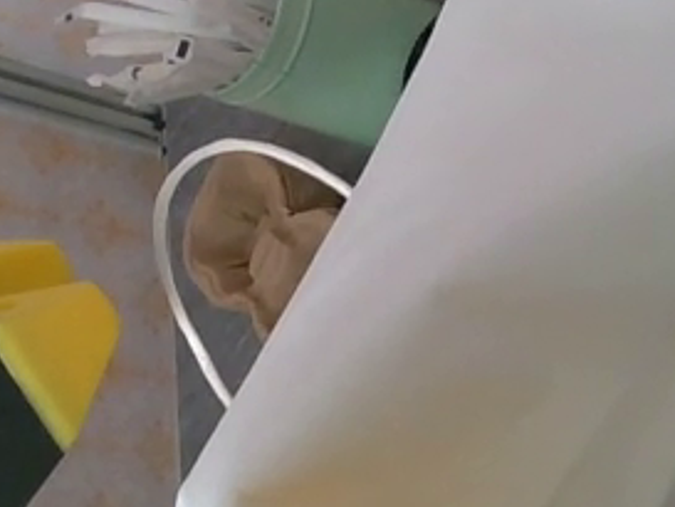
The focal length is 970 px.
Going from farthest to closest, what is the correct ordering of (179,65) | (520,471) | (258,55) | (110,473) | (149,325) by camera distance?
(149,325), (110,473), (258,55), (179,65), (520,471)

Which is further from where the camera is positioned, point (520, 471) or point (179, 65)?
point (179, 65)

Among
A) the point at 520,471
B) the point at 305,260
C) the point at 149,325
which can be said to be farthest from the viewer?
the point at 149,325

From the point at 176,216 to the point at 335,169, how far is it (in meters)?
0.239

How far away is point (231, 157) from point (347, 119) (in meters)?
0.111

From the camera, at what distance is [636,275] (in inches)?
4.07

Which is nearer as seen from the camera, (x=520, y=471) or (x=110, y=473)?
(x=520, y=471)

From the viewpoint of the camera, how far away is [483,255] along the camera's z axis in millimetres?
107

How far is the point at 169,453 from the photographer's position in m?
0.897

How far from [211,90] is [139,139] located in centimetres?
45.2

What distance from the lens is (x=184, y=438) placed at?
2.673ft

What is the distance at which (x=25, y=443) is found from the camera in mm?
209

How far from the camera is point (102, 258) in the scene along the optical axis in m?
0.920

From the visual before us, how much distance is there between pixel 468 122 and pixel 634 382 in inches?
1.36

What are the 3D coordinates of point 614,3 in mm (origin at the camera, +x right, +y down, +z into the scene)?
(31, -28, 111)

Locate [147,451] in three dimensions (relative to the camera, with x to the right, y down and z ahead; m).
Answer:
(-0.177, 0.183, 0.882)

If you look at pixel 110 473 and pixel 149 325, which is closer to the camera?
pixel 110 473

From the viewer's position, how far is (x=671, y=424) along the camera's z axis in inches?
4.05

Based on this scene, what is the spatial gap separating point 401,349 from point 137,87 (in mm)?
439

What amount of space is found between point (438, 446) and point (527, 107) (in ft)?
0.129

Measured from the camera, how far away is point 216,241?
2.285 ft

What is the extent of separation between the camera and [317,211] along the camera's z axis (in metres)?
0.591

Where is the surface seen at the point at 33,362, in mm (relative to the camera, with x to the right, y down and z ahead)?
(-67, 24, 208)
